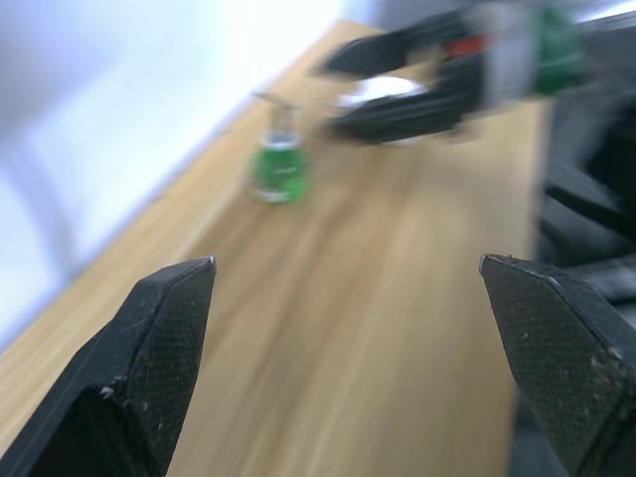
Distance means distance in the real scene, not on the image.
How far would I have to move to get from point x=303, y=48 to point x=158, y=333 in a straight line?
about 44.5 centimetres
What is the distance between the camera and point x=315, y=407?
about 22.8 centimetres
Which of the two, point x=158, y=333 or point x=303, y=48, is further from the camera?
point x=303, y=48
